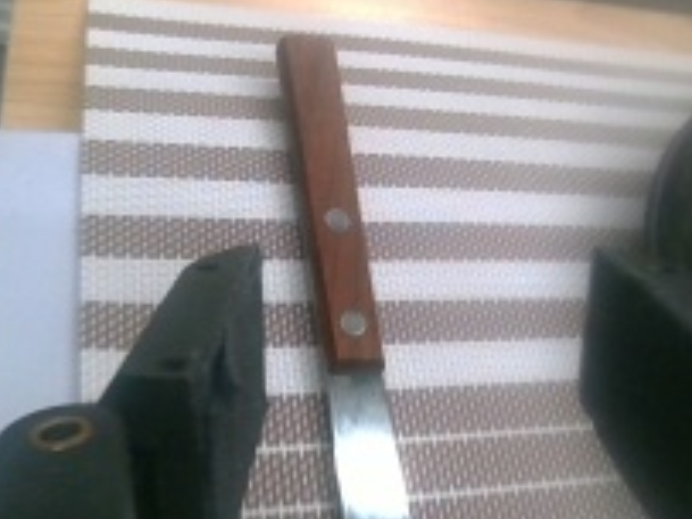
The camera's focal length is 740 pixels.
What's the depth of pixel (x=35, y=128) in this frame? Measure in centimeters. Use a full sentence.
From the viewpoint of this photo, pixel (x=35, y=128) is 21.0 cm away.
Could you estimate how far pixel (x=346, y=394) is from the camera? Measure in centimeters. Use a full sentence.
In this image, the depth of pixel (x=346, y=394) is roughly 16.3 cm.
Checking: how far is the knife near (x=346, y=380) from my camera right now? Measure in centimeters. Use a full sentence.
The knife near (x=346, y=380) has a depth from the camera of 16.4 cm.
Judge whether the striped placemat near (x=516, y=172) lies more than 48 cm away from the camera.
No
